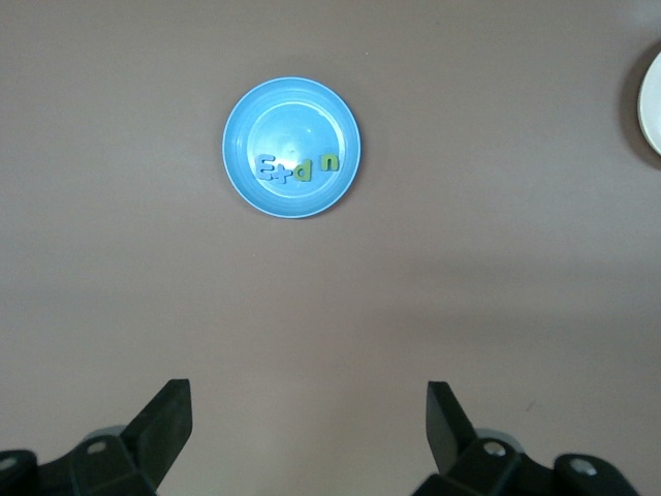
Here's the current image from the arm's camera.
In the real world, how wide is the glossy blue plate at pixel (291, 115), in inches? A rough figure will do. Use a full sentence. The span of the glossy blue plate at pixel (291, 115) from edge to edge is 8 inches.
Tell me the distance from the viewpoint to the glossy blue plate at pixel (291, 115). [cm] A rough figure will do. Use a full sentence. The estimated depth of the glossy blue plate at pixel (291, 115) from the camera is 59 centimetres.
